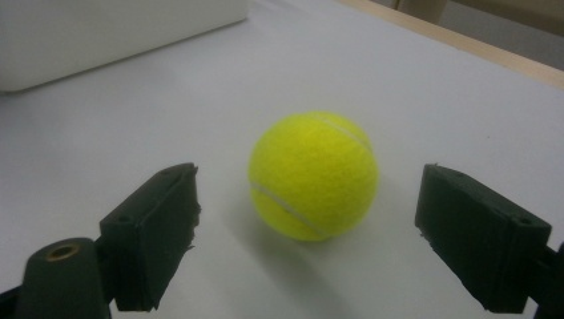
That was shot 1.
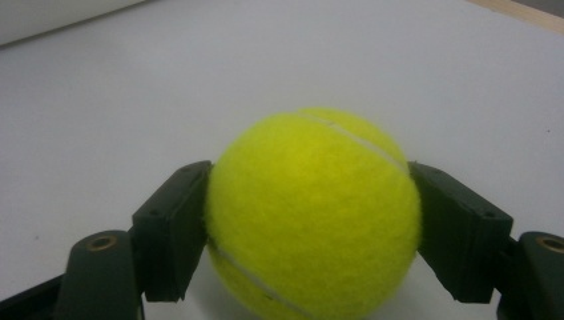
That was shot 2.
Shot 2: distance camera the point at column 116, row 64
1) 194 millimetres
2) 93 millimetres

1) 194 millimetres

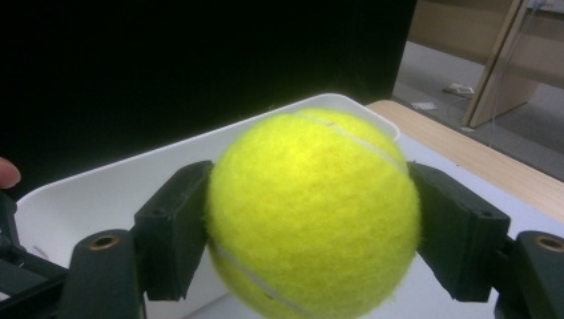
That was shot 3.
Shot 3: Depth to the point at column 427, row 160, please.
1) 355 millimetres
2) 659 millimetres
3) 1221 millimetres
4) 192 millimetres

1) 355 millimetres

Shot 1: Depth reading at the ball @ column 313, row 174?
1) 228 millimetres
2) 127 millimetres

2) 127 millimetres

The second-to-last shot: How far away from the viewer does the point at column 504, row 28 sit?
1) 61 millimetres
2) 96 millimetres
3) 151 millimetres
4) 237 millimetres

4) 237 millimetres

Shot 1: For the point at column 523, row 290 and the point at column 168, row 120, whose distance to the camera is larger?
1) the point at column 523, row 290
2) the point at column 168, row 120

2) the point at column 168, row 120

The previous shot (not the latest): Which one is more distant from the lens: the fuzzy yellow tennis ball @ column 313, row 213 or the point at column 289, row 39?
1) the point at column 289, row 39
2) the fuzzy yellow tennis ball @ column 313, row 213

1) the point at column 289, row 39

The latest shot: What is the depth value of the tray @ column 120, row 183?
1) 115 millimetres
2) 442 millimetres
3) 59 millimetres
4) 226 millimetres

4) 226 millimetres

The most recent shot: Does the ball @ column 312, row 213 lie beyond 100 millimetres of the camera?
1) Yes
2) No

2) No

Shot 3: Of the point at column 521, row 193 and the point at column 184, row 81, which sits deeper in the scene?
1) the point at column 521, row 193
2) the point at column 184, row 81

2) the point at column 184, row 81

